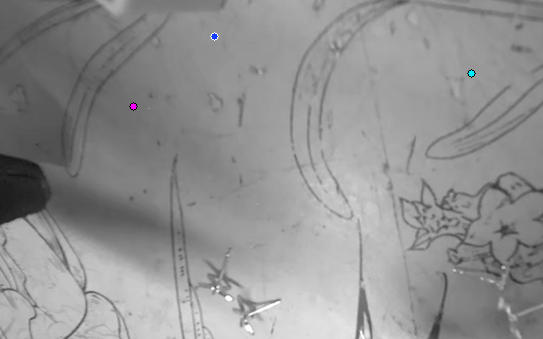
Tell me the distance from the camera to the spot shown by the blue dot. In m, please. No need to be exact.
0.11
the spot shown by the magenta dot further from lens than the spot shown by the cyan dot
Yes.
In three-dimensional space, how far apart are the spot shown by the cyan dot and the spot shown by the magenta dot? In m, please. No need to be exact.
0.09
